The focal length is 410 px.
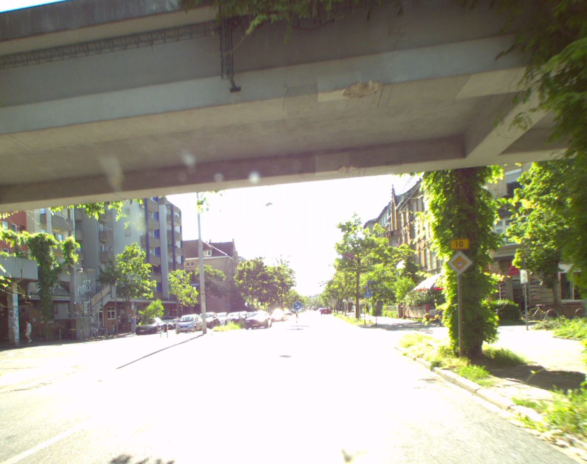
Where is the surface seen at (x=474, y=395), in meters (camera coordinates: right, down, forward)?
(3.00, 2.72, 6.83)

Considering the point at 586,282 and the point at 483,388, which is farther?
the point at 483,388

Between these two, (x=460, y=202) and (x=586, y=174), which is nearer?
(x=586, y=174)

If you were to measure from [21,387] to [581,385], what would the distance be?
10.9m

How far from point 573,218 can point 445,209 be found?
17.7 ft

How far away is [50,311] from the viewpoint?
31181 mm

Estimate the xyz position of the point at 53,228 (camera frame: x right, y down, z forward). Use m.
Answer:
(-27.97, -0.41, 45.79)

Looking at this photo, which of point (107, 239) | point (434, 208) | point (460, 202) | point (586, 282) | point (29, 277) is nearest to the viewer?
point (586, 282)

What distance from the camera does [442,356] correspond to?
33.2 feet

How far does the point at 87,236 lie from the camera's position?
53921mm

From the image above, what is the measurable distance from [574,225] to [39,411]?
8231mm

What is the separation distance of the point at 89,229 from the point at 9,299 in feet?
89.9

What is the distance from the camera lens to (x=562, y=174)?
5.62 meters

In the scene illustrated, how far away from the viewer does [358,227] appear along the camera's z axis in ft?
128

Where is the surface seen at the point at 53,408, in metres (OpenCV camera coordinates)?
(-4.14, 2.96, 6.27)

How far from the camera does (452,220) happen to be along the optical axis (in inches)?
423

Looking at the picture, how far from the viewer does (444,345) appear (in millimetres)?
10712

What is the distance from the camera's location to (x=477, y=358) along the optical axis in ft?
32.6

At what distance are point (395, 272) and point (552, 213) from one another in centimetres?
5472

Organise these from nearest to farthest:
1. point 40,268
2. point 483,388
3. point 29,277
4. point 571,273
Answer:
point 571,273 → point 483,388 → point 29,277 → point 40,268

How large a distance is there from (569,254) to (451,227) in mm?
5338

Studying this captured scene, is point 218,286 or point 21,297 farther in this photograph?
point 218,286

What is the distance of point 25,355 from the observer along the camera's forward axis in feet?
60.4
